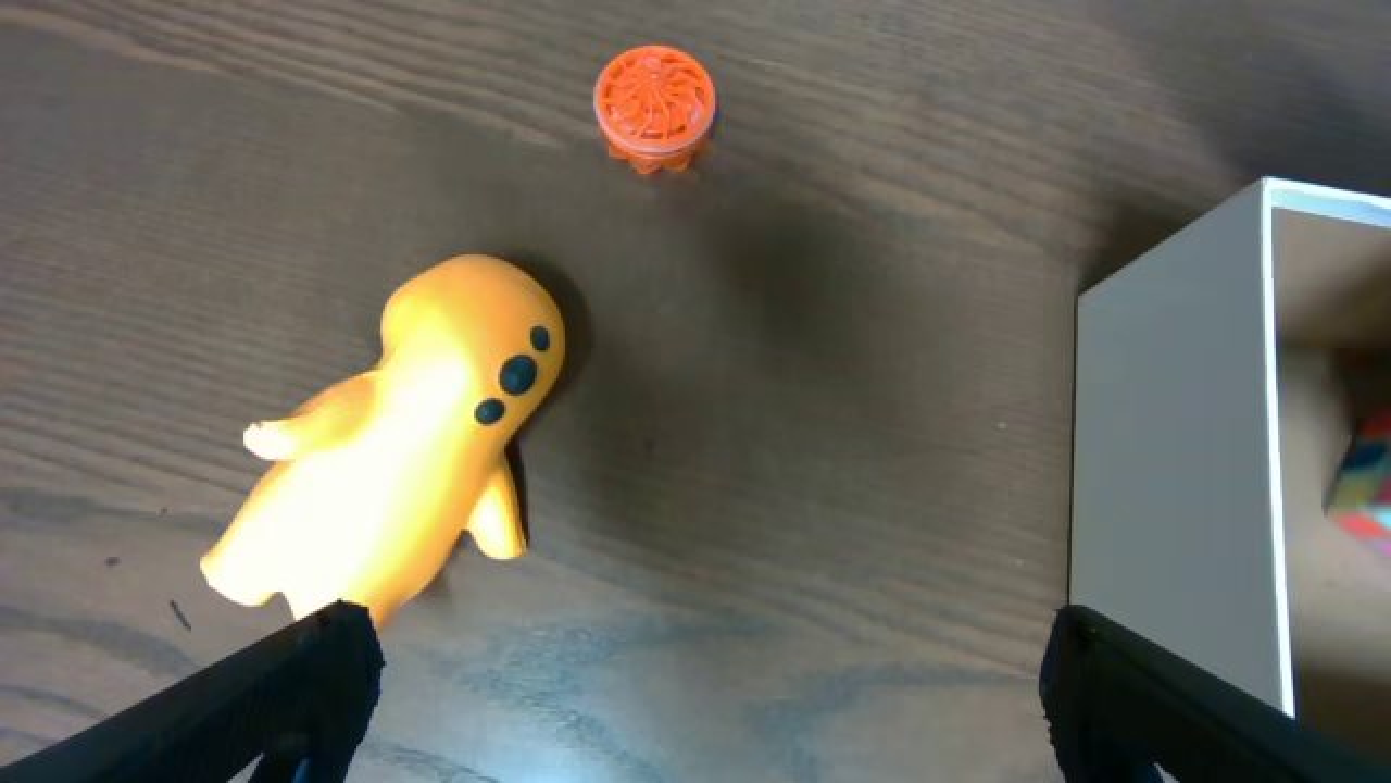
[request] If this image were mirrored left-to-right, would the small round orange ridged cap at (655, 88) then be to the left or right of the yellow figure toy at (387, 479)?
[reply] left
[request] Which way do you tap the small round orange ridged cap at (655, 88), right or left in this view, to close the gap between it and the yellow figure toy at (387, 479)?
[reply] left
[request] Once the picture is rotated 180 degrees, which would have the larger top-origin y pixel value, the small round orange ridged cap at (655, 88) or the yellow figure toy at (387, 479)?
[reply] the small round orange ridged cap
